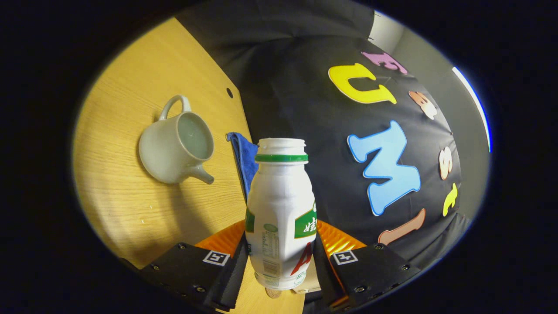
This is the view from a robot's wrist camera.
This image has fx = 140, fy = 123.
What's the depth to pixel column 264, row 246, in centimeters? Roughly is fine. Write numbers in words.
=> Eight centimetres.
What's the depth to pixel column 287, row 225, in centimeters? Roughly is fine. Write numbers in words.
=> Seven centimetres.
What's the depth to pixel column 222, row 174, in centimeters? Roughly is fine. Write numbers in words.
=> Thirty-one centimetres.
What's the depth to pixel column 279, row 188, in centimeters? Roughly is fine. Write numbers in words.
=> Eight centimetres.
